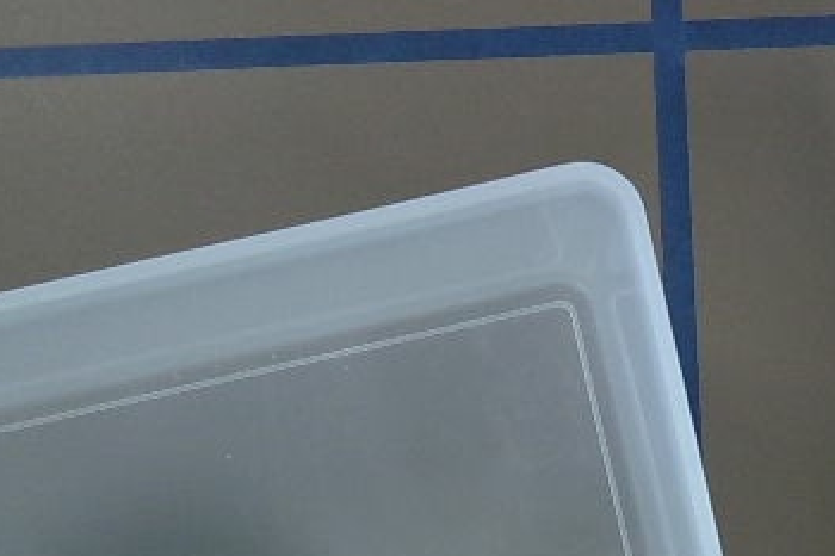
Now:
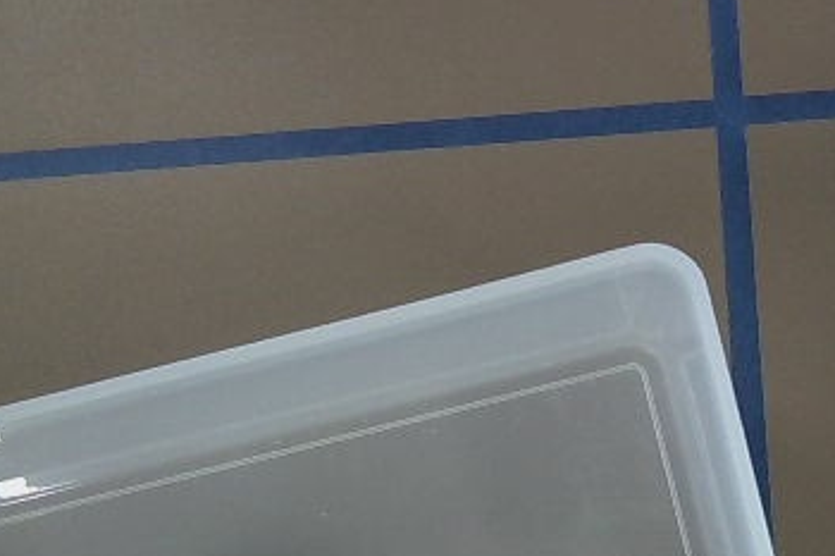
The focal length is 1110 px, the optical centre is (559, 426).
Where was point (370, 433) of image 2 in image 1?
[280, 369]
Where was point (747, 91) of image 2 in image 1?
[687, 16]
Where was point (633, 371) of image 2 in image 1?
[561, 309]
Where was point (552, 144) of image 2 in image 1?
[479, 64]
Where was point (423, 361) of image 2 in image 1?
[337, 293]
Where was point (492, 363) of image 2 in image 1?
[412, 297]
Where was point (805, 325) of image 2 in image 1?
[741, 265]
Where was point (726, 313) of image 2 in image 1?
[660, 250]
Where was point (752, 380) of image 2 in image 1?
[686, 321]
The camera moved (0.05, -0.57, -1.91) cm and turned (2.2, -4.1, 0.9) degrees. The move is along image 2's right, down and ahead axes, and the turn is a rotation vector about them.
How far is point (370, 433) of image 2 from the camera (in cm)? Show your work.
Match in image 1: (280, 369)
Lens distortion: small
Without the rotation = (280, 369) rotated by (-2.2, 4.1, -0.9) degrees = (363, 416)
Shift in y = 416 - 433 = -17 px
Pixels from centre = 416 - 426 = -10 px
Depth = (focal length · move down - pixels from centre · move ahead) / shift = (1110 · (-0.57) - (-10) · (-1.91)) / (-17) = (-632.7 - 19.1) / (-17) = -651.8 / (-17) = 38.3 cm
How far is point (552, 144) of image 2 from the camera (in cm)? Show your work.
Match in image 1: (479, 64)
Lens distortion: small
Without the rotation = (479, 64) rotated by (-2.2, 4.1, -0.9) degrees = (554, 112)
Shift in y = 112 - 144 = -32 px
Pixels from centre = 112 - 426 = -314 px
Depth = (focal length · move down - pixels from centre · move ahead) / shift = (1110 · (-0.57) - (-314) · (-1.91)) / (-32) = (-632.7 - 599.74) / (-32) = -1232.44 / (-32) = 38.5 cm
